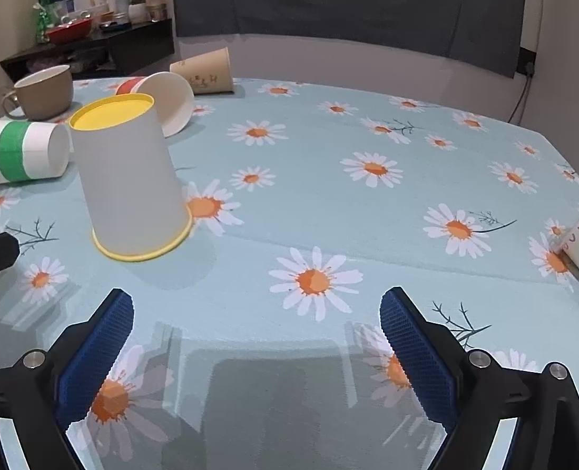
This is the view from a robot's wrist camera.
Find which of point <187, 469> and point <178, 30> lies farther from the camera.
I'd go with point <178, 30>.

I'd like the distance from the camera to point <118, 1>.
Depth: 31.8 in.

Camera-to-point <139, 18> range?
Depth: 32.9 in.

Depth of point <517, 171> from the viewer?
Maybe 12.6 in.

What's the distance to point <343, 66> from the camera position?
Close to 35.5 in.

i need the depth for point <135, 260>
I'd say 7.6 in.

